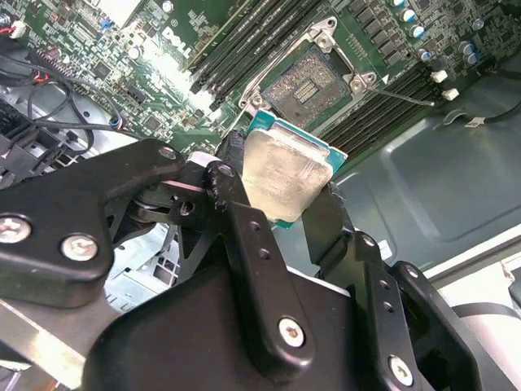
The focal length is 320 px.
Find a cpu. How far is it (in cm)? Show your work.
Location: (285, 174)
Edges: (243, 151), (318, 193)
Span in pixels = √((318 − 243)² + (193 − 151)²) = 86 px
Real span ≈ 4.0 cm
Distance from the camera = focal length × real span ÷ span in pixels = 320 × 4.0 ÷ 86 = 14.9 cm
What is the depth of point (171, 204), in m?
0.105
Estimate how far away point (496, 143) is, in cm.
22.4
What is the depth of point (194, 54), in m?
0.261
